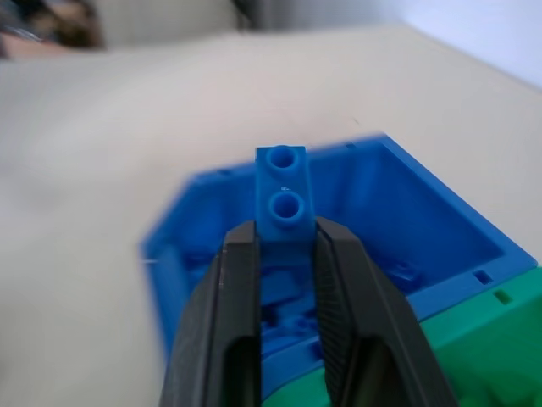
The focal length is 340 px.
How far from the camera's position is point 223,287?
0.06 m

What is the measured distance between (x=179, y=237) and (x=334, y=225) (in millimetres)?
123

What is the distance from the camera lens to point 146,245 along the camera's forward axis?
18.5cm

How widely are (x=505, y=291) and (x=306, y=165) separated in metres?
0.11

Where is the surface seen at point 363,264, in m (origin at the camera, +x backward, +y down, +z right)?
(-0.071, 0.013, 0.021)

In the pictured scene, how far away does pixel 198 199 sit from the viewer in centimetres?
18.5

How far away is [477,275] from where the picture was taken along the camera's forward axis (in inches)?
5.77

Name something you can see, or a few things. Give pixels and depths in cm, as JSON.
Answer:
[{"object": "blue bin", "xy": [424, 212], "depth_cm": 19.9}, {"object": "small blue block", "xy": [284, 191], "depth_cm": 9.4}]

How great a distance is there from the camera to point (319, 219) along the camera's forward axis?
0.09 m

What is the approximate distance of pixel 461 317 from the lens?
13.0 centimetres

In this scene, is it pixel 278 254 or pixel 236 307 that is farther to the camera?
pixel 278 254

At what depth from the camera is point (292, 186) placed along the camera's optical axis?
0.316ft

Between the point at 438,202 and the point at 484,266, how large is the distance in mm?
52

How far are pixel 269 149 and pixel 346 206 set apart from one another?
0.15m

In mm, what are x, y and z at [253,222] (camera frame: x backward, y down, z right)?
(-92, 5, -3)

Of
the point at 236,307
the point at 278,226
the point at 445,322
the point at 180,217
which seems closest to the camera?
the point at 236,307

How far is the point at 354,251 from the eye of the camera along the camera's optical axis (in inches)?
2.92

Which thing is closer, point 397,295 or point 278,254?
point 397,295
